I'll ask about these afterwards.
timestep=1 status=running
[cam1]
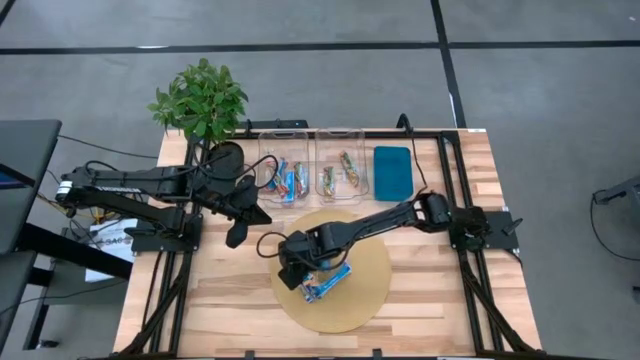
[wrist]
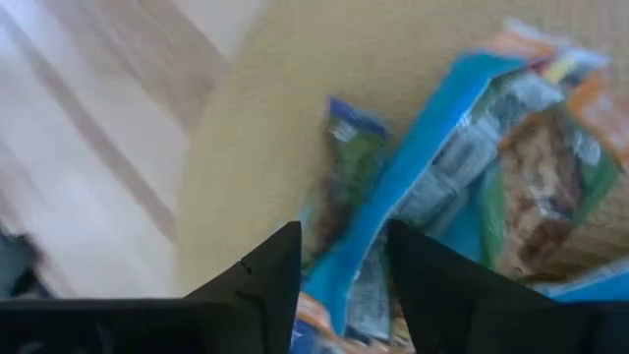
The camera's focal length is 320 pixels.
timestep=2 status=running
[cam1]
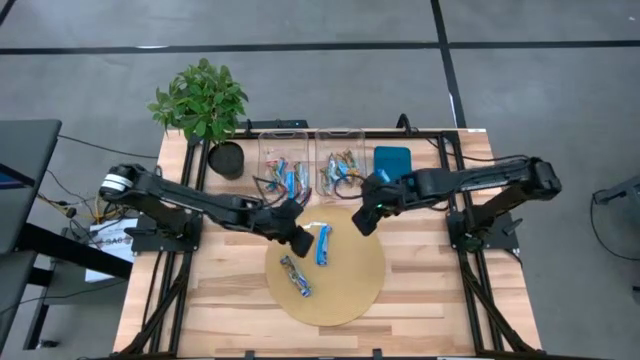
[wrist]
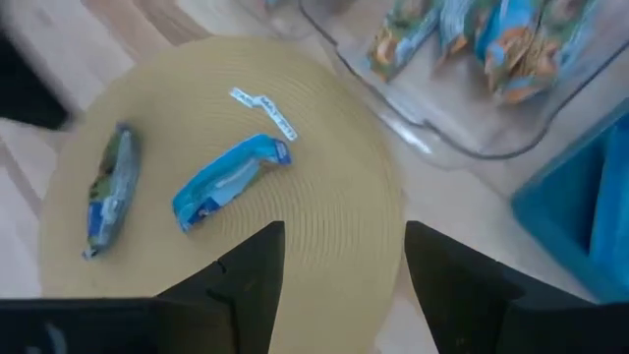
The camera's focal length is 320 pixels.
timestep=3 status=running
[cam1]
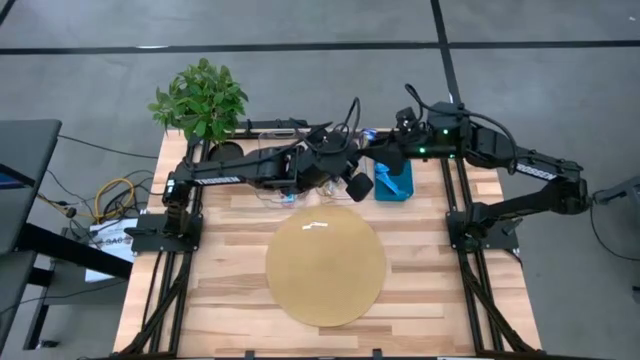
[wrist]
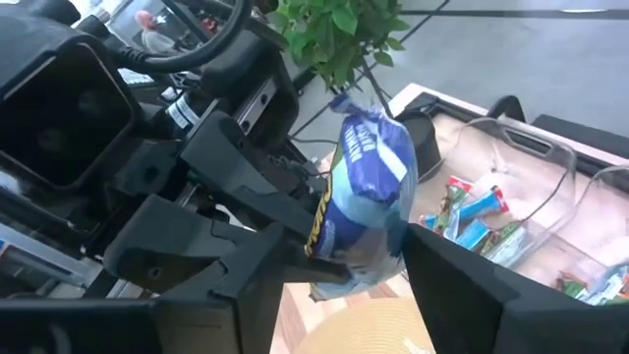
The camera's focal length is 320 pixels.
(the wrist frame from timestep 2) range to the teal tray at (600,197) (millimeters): 227
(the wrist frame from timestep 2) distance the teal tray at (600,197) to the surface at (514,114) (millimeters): 86
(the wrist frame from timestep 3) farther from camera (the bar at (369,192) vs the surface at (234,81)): surface at (234,81)
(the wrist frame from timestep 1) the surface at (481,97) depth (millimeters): 96
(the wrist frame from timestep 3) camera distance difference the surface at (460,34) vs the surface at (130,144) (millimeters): 2504
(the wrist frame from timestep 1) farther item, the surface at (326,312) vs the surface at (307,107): surface at (307,107)
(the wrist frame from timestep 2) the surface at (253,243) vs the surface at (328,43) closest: surface at (253,243)
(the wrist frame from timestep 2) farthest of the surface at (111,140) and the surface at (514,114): surface at (111,140)
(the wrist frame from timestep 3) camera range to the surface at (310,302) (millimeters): 603
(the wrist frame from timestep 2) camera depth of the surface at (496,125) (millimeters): 265
